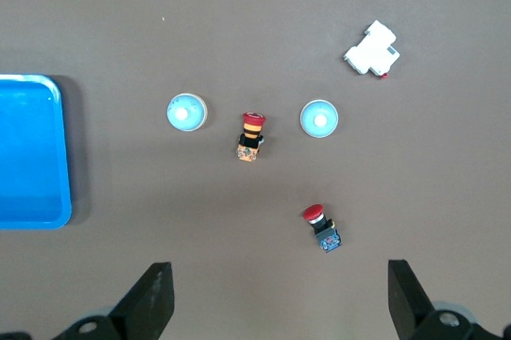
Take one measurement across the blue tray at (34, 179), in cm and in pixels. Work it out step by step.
Real size ≈ 26.2 cm
Edge pixels: (35, 75), (35, 229)
Size in the image = 229 - 75 = 154 px
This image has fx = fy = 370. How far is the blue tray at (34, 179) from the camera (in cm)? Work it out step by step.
Depth = focal length * real size / size in the image = 370 * 26.2 / 154 = 62.9 cm
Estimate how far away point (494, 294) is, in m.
0.68
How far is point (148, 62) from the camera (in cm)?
61.3
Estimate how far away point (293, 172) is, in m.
0.64
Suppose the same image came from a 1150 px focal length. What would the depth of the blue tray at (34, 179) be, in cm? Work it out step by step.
Depth = focal length * real size / size in the image = 1150 * 26.2 / 154 = 195.6 cm
